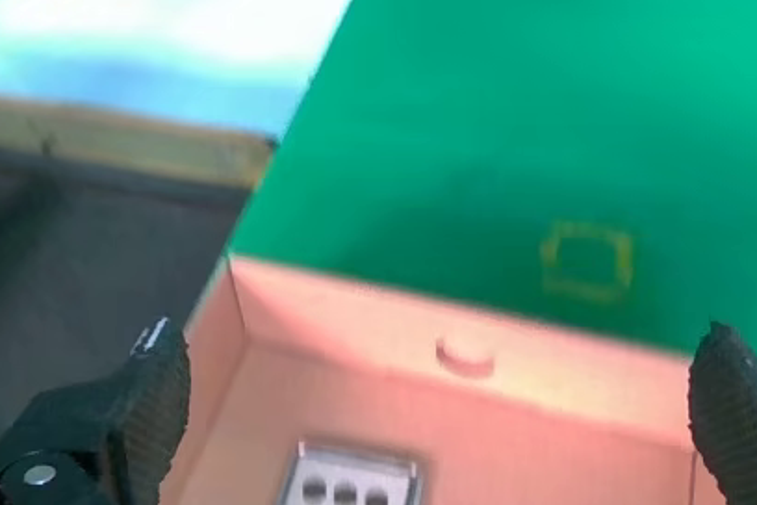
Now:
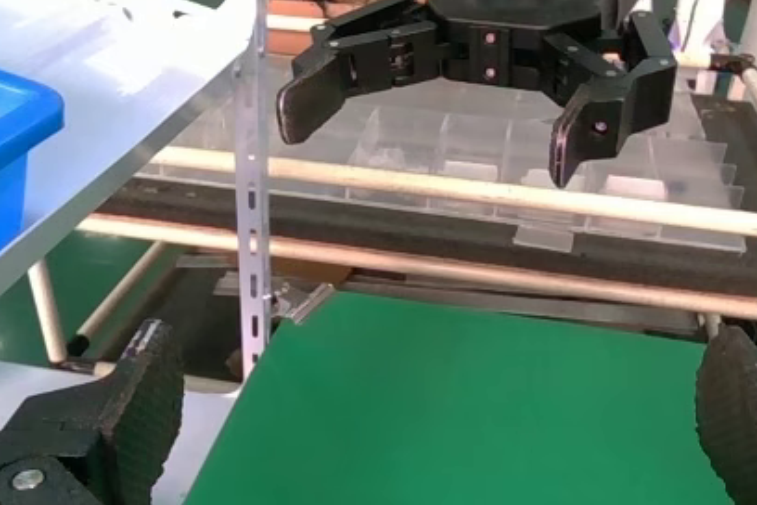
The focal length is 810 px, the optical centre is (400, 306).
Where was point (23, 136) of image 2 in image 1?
out of view
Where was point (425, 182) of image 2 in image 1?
out of view
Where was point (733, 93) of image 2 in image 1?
out of view
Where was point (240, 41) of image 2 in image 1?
out of view
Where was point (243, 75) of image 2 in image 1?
out of view
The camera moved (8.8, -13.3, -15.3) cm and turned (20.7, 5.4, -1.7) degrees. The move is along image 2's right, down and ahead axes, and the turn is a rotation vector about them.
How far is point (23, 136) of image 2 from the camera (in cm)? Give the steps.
Match in image 1: out of view, so can't triangulate
Depth by eye: about 35.2 cm
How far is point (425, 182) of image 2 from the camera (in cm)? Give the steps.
Match in image 1: out of view, so can't triangulate
Depth by eye: about 101.1 cm
